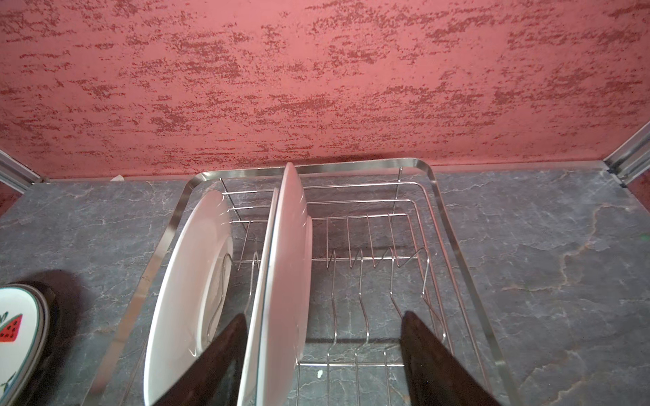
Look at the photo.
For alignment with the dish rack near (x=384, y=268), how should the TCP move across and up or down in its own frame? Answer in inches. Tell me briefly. Go 3.6 in right and 5.4 in down.
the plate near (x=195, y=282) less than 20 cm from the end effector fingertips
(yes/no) Yes.
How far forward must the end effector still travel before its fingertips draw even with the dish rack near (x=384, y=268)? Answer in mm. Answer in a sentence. Measured along the approach axis, the fingertips are short of the dish rack near (x=384, y=268) by 178 mm.
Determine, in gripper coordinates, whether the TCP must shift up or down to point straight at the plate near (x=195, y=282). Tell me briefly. Shift down.
